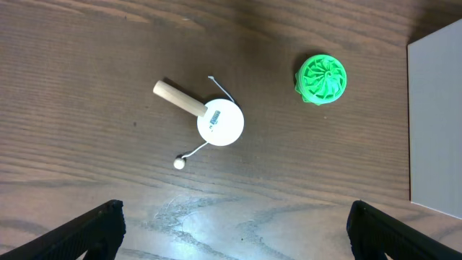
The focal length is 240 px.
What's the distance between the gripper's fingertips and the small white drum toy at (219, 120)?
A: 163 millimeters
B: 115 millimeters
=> A: 163 millimeters
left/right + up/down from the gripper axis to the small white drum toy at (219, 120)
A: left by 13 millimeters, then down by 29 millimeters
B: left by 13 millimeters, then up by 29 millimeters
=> A: left by 13 millimeters, then down by 29 millimeters
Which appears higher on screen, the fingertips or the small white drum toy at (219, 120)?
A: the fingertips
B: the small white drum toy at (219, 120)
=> B: the small white drum toy at (219, 120)
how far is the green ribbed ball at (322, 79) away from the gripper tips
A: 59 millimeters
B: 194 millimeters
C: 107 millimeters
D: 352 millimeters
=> B: 194 millimeters
